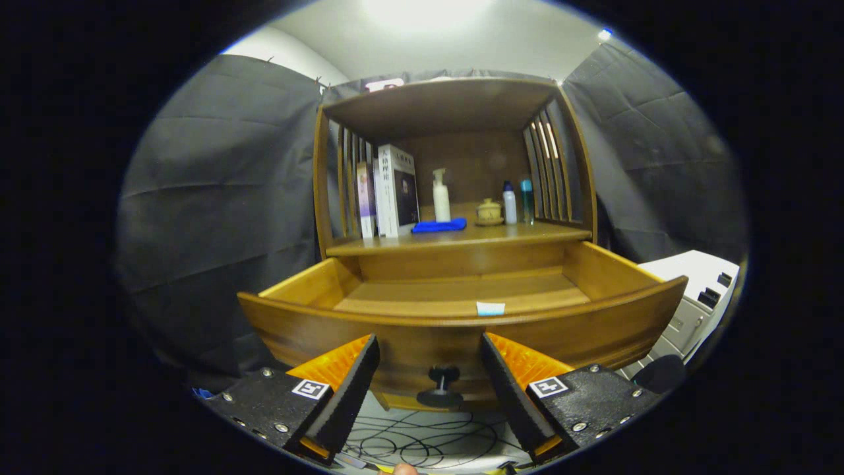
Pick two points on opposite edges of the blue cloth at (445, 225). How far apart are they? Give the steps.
Physical size ≈ 14.8 cm
Edge pixels: (411, 229), (466, 223)
Apparent size = sqrt((466 - 411)^2 + (229 - 223)^2) = 55 px
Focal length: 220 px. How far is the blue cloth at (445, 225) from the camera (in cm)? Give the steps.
Depth = focal length * physical size / apparent size = 220 * 14.8 / 55 = 59.2 cm
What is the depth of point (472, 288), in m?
0.417
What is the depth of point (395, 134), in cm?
61.1
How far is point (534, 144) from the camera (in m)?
0.523
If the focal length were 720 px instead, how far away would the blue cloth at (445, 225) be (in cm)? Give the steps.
Depth = focal length * physical size / apparent size = 720 * 14.8 / 55 = 193.7 cm
